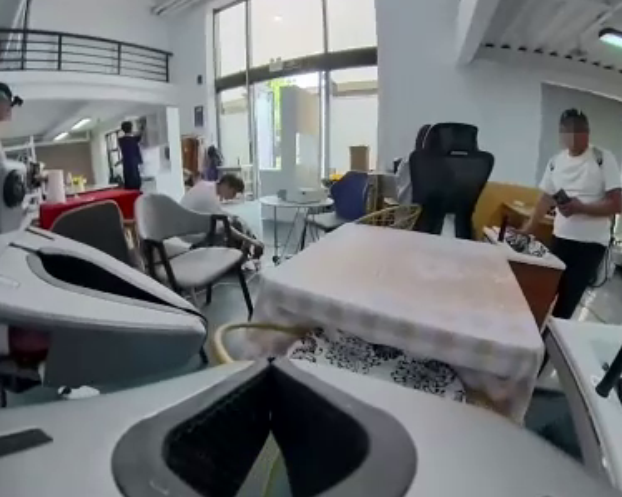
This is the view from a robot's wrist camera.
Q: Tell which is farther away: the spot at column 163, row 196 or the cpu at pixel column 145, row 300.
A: I can't spot any cpu.
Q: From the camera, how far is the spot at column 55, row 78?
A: 7.5 feet
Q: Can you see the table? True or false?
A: true
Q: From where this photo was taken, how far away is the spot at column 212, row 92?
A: 14.8 feet
